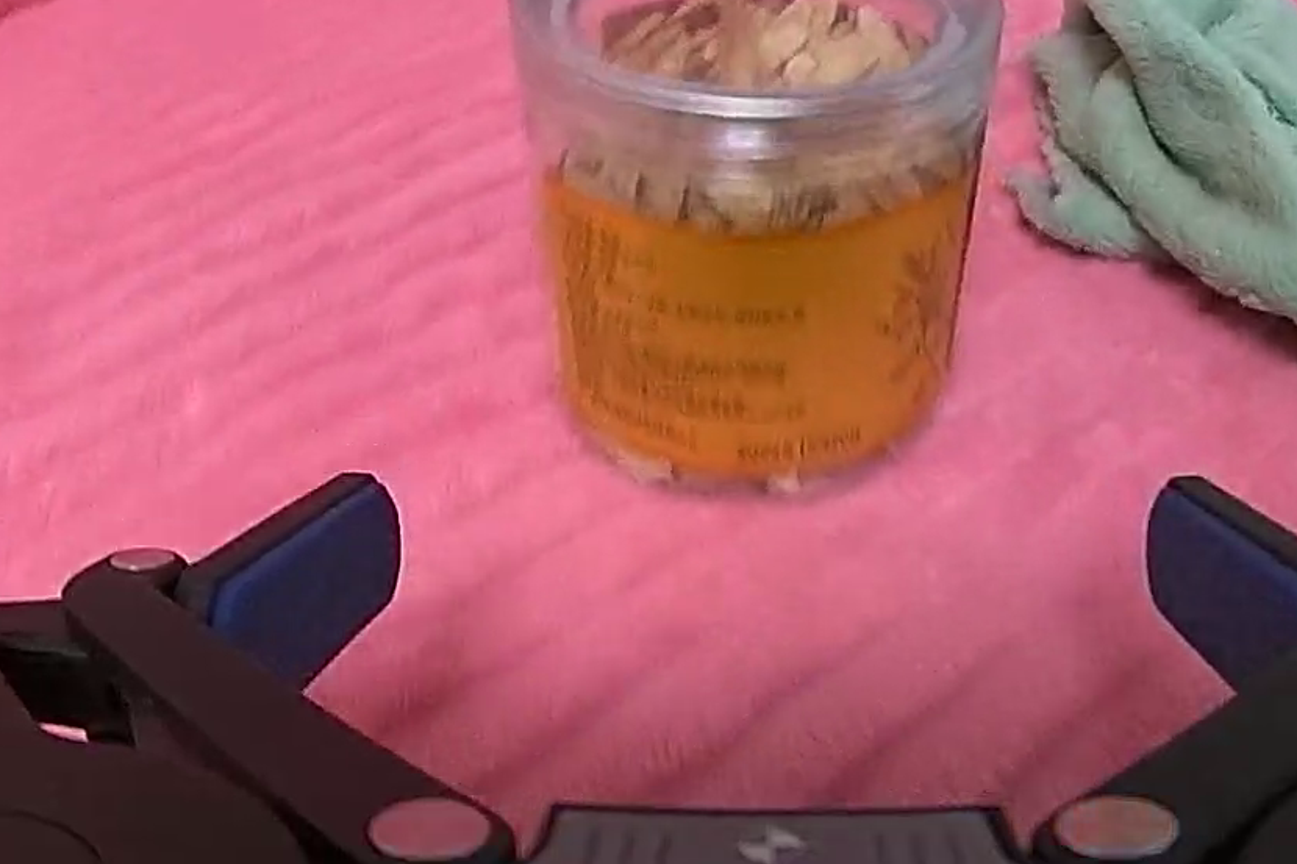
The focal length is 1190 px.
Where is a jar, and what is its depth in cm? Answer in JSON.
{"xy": [777, 333], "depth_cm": 19.5}
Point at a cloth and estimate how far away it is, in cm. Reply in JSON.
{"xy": [1211, 130], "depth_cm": 26.0}
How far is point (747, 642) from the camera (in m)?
0.19
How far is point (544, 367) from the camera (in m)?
0.24
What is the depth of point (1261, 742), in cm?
7.0
